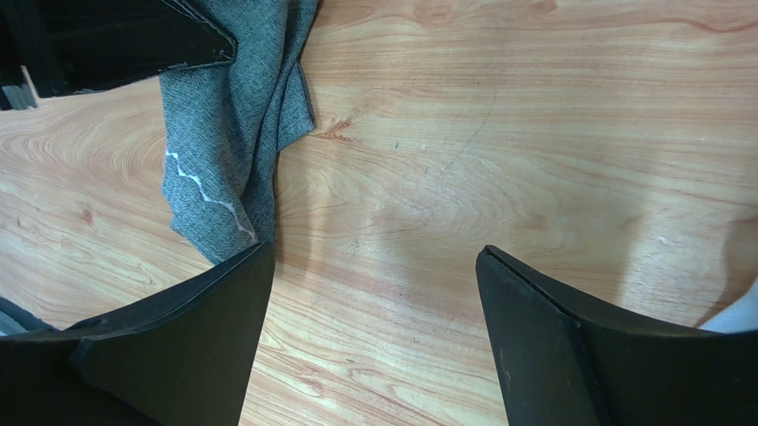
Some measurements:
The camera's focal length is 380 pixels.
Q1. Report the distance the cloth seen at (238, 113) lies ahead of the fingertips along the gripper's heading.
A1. roughly 0.090 m

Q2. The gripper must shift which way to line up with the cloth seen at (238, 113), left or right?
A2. left

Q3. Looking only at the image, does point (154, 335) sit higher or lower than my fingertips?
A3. lower

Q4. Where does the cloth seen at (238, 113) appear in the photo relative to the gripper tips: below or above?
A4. above

